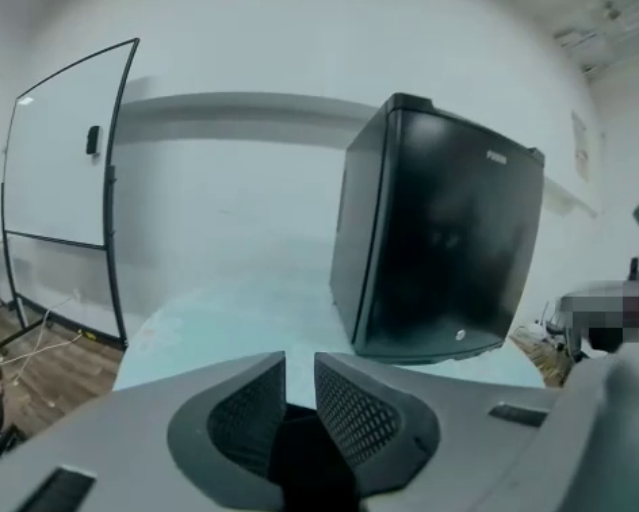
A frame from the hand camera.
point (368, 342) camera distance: 0.360 meters
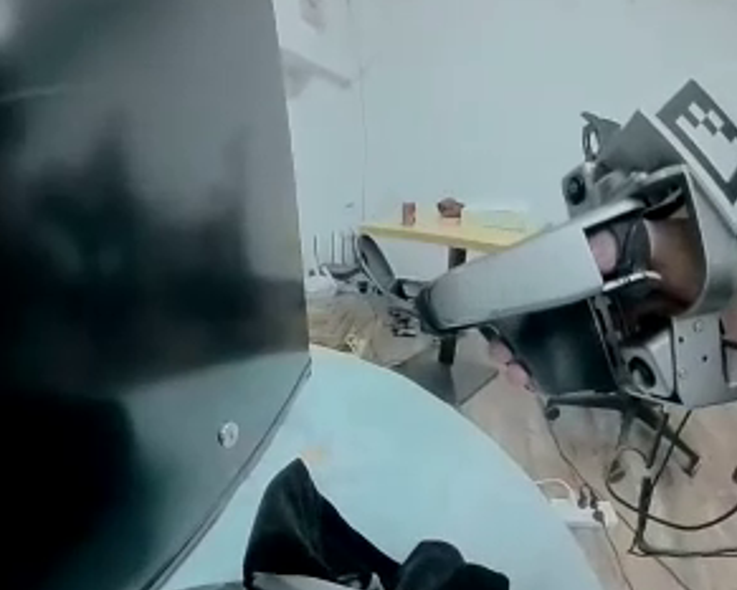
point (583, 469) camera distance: 1.335 meters
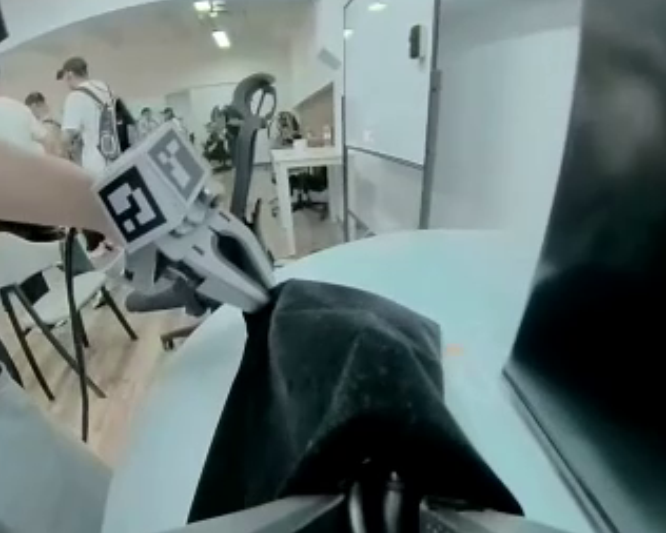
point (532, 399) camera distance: 0.208 meters
